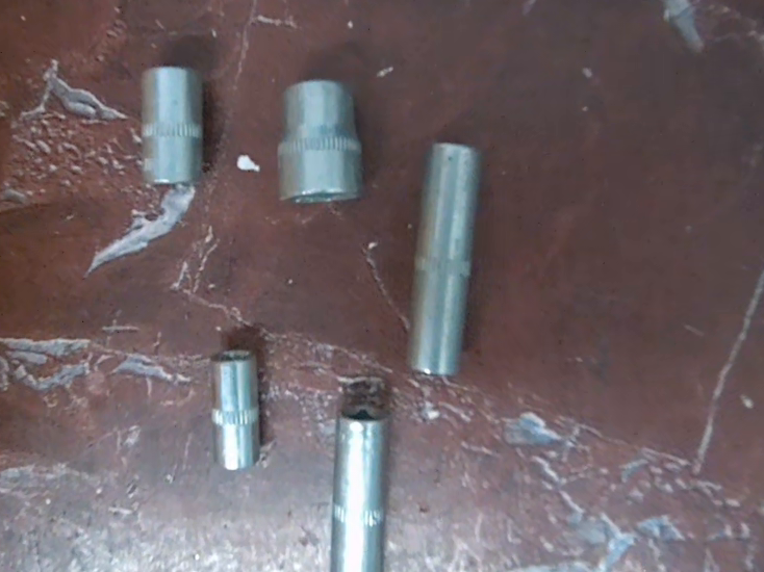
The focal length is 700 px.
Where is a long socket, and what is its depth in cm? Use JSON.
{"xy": [444, 254], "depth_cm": 15.1}
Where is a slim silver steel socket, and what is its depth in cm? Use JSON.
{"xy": [174, 94], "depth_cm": 15.8}
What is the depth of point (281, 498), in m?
0.172
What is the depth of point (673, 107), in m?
0.150
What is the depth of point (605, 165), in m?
0.153
